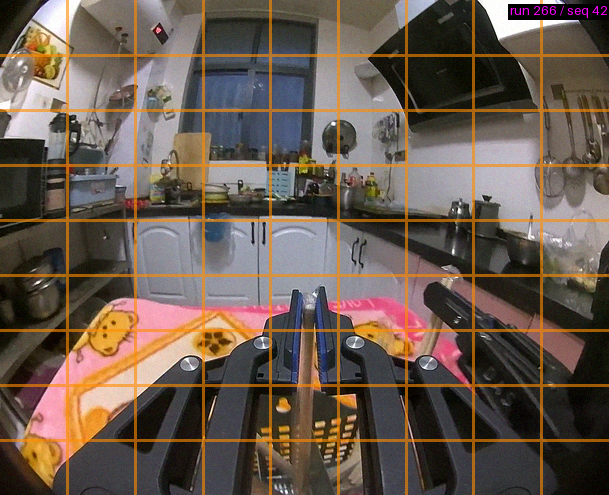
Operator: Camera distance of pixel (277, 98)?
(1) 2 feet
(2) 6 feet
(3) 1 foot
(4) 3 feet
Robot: (2)
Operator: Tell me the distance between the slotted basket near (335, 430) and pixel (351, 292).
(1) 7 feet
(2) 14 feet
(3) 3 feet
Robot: (3)
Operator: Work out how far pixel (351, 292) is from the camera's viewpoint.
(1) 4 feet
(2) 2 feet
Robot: (1)
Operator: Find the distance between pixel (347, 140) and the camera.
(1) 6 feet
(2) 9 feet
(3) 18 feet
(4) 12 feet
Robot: (1)
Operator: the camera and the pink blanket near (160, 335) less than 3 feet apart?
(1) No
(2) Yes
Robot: (2)
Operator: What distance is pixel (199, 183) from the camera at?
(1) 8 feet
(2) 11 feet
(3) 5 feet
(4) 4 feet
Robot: (3)
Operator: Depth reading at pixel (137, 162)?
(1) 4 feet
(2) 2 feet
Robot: (1)
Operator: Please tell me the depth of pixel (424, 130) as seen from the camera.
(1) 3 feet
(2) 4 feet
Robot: (2)
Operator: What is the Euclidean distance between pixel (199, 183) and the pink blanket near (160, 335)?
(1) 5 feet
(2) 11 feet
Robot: (1)
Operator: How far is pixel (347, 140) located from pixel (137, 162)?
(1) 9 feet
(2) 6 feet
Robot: (2)
